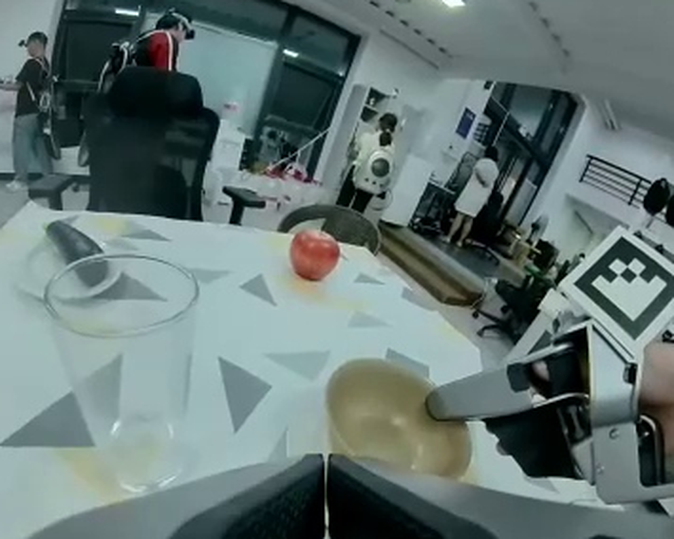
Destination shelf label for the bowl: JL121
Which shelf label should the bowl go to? JL121
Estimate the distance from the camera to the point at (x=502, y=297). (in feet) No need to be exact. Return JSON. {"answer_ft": 8}
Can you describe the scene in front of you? I see a table with a patterned white cloth, holding a clear glass, a bowl, an apple and a dark eggplant on a plate. A gripper with a square black-and-white marker reaches in from the right. Behind the table there is a black office chair, and several people are standing around the room.
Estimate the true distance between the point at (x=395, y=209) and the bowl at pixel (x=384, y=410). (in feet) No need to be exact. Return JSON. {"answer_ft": 13}
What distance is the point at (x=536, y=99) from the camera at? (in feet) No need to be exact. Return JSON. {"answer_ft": 16}
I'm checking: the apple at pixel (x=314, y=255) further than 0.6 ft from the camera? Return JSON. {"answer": true}
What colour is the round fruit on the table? Red.
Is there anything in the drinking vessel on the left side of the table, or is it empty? It looks empty.
